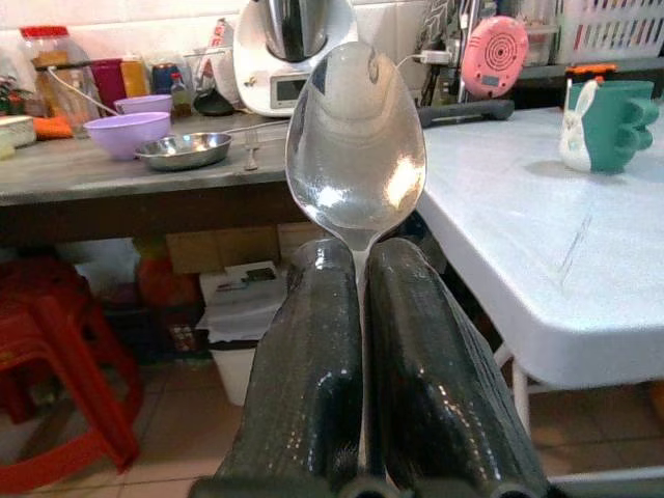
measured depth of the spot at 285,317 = 68 mm
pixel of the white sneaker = Can't see any white sneaker
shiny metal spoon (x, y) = 356,145
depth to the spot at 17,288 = 842 mm
